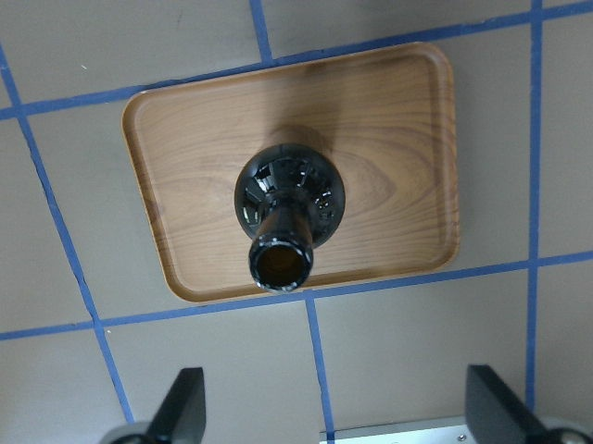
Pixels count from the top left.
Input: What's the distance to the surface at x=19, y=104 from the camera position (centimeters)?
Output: about 41 cm
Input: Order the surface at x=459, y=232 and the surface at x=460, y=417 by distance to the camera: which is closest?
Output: the surface at x=459, y=232
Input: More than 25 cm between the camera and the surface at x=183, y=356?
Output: yep
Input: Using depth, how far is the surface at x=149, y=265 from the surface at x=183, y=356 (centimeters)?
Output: about 12 cm
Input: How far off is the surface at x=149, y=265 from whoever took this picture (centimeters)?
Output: about 46 cm
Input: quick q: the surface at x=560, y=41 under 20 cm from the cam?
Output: nope
